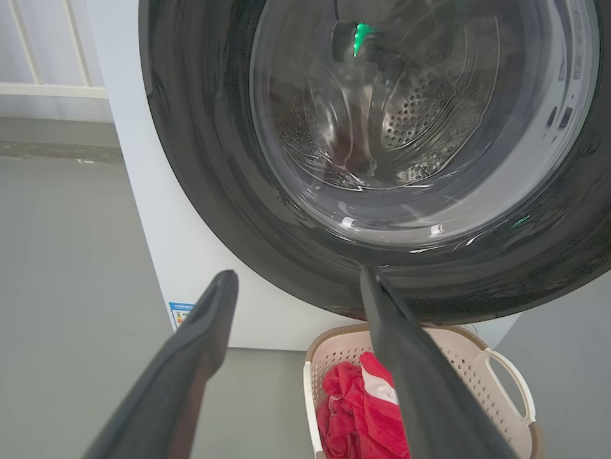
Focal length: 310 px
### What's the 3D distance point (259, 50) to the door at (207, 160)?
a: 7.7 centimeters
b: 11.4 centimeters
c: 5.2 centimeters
b: 11.4 centimeters

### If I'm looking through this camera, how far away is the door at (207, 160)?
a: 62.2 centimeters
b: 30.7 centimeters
b: 30.7 centimeters

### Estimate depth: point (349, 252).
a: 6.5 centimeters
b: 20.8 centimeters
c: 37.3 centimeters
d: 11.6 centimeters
c: 37.3 centimeters

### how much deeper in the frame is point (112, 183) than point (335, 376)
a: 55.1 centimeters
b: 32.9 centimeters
a: 55.1 centimeters

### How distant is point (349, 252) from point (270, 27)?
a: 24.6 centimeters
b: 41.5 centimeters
a: 24.6 centimeters

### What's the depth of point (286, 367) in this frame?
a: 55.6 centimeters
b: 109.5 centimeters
a: 55.6 centimeters

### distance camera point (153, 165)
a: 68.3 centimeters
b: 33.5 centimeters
b: 33.5 centimeters

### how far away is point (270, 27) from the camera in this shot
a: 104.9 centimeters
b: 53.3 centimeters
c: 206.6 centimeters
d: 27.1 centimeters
d: 27.1 centimeters

